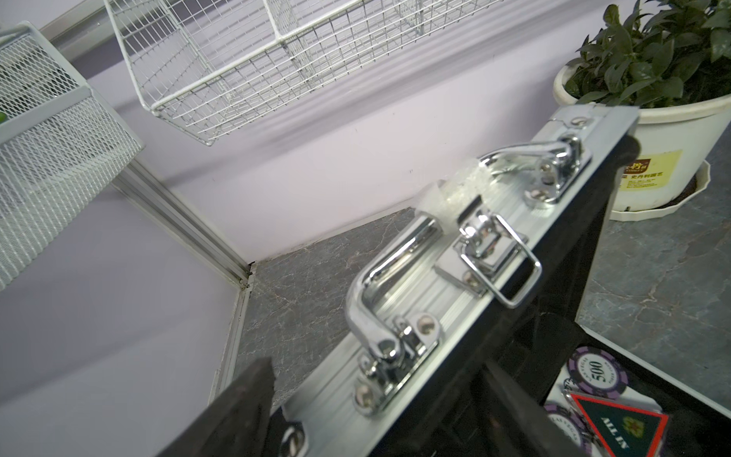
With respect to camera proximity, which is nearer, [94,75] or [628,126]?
[628,126]

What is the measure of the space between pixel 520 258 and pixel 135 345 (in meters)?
0.467

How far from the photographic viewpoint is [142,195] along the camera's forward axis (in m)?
0.412

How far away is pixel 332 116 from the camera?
1.318ft

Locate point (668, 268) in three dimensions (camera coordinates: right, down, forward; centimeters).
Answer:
(32.4, 4.0, 27.8)

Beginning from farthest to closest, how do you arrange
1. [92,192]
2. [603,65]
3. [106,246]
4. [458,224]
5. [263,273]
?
[263,273]
[106,246]
[603,65]
[92,192]
[458,224]

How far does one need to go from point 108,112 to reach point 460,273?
1.040ft

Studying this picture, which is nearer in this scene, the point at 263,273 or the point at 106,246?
the point at 106,246

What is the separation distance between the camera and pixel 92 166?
0.210 m

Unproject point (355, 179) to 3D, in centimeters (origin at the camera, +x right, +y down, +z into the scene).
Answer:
(-1.7, -8.5, 47.4)

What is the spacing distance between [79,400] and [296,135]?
15.48 inches

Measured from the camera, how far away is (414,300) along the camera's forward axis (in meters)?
0.082

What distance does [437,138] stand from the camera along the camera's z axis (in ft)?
1.457

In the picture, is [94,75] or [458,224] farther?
[94,75]

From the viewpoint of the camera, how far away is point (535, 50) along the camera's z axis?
1.236 feet

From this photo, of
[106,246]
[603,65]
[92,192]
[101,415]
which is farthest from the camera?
[106,246]

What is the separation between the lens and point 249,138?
408 millimetres

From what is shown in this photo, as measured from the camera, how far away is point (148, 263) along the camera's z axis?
0.406 meters

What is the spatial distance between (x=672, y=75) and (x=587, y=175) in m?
0.264

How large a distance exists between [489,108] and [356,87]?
21.9 cm

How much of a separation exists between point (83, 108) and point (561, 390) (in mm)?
475

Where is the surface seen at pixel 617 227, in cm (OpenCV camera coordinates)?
(31.3, -0.2, 32.3)

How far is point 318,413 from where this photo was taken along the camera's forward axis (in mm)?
74
